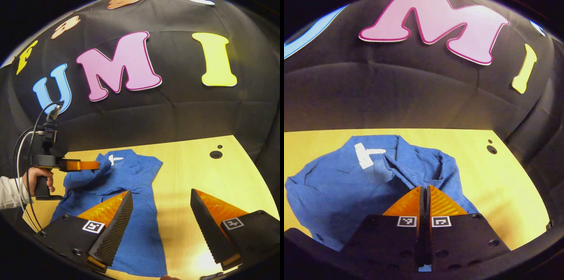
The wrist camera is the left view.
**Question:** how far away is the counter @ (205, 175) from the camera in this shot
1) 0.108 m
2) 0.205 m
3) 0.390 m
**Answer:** 3) 0.390 m

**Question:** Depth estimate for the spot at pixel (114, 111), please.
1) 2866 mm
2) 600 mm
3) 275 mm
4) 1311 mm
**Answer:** 2) 600 mm

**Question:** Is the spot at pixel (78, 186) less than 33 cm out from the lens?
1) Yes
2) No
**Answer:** 2) No

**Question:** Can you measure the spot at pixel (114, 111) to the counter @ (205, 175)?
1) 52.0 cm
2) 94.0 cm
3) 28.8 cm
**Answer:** 1) 52.0 cm

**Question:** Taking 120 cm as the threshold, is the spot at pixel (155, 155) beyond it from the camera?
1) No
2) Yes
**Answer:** 1) No

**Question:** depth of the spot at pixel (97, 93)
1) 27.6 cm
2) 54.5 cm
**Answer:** 2) 54.5 cm

